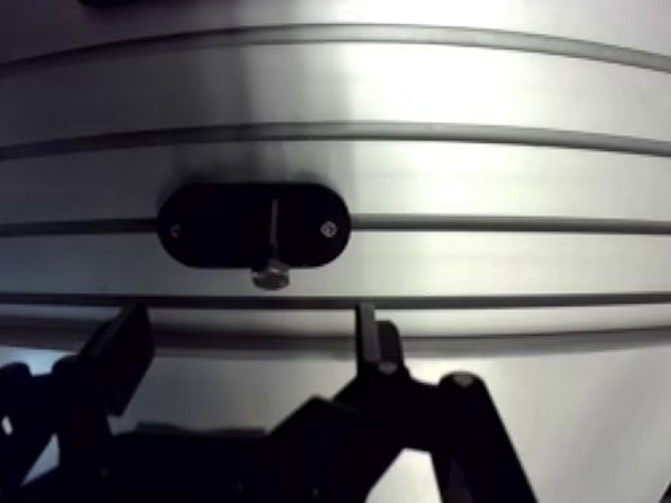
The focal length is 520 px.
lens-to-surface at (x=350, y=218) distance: 10 in
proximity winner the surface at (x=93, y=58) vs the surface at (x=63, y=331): The surface at (x=93, y=58)
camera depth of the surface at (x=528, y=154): 10 in
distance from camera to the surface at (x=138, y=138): 10 in
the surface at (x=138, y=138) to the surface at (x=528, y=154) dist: 8 in
